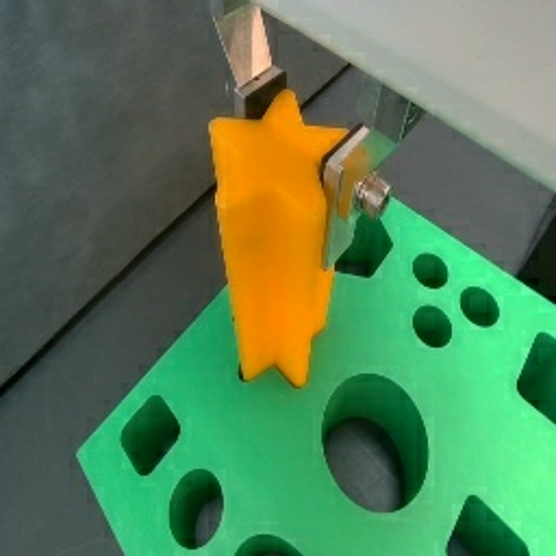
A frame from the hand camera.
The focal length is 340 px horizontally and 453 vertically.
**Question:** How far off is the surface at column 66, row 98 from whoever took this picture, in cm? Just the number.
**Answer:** 27.7

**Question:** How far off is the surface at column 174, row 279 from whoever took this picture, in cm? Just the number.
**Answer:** 29.6

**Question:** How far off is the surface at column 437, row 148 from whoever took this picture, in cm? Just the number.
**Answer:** 35.3

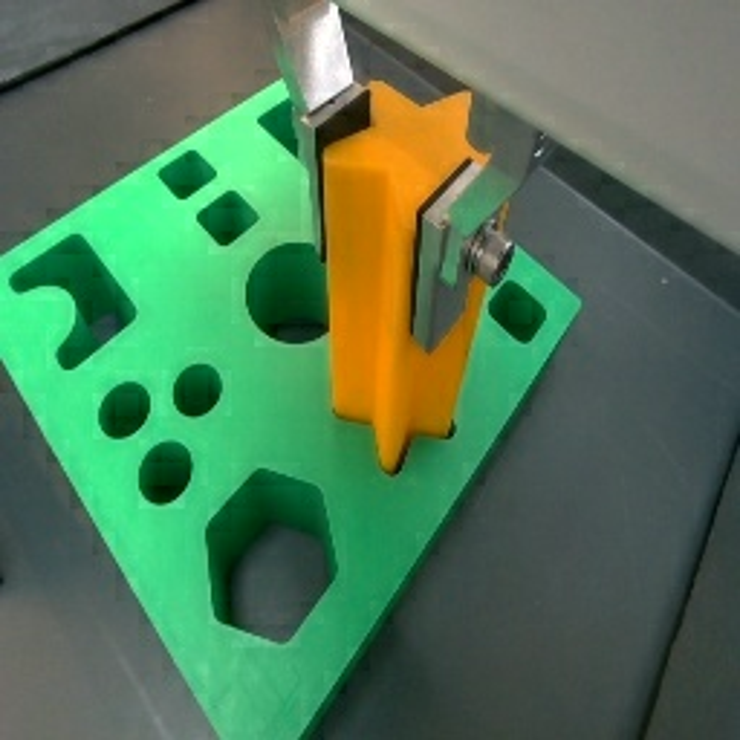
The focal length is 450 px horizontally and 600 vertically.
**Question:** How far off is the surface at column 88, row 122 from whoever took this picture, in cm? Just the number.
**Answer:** 35.9

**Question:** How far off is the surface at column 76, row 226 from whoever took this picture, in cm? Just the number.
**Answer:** 24.8

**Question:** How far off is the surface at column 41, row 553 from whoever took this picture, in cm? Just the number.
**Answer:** 22.1

